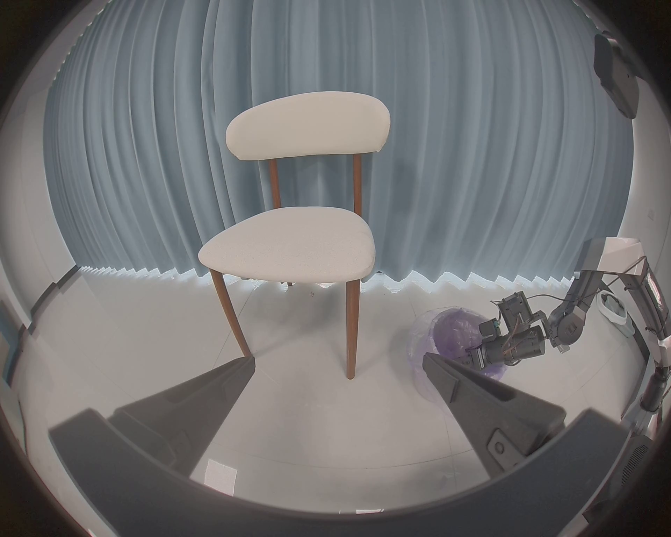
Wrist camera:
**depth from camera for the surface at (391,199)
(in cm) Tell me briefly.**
About 73.6 centimetres.

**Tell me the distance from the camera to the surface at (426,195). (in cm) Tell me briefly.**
Close to 66.7 centimetres.

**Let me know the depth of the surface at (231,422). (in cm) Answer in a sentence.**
That's 45.0 centimetres.

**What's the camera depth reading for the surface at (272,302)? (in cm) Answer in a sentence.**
I'd estimate 93.4 centimetres.

